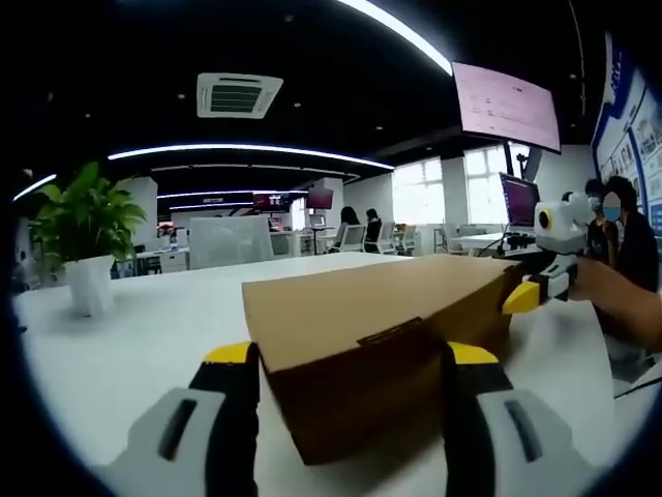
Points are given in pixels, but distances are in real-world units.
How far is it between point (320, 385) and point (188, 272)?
0.930 meters

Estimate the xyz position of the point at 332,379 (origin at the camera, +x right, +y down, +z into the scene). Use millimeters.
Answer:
(-5, 50, 75)

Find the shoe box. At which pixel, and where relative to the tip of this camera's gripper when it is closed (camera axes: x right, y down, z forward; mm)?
(383, 342), offset (18, -12, -38)

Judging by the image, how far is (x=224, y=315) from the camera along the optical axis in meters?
0.340

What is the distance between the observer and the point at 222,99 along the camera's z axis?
1729mm

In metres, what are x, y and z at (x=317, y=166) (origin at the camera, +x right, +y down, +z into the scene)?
(-0.754, -2.216, 5.367)

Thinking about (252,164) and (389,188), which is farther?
(389,188)

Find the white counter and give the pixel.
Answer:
(134,352)

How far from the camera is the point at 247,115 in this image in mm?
2227

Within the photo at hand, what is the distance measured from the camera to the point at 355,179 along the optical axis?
6.198 metres

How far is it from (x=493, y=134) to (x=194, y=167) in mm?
5302

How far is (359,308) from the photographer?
0.125 m

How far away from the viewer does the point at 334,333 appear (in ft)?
0.309

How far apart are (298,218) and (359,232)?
2990 mm

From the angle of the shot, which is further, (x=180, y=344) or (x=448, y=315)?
(x=180, y=344)

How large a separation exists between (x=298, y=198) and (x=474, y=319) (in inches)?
236.01

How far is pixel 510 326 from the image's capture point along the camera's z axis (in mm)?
231

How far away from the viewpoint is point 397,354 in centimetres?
9.1

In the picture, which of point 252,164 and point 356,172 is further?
point 356,172
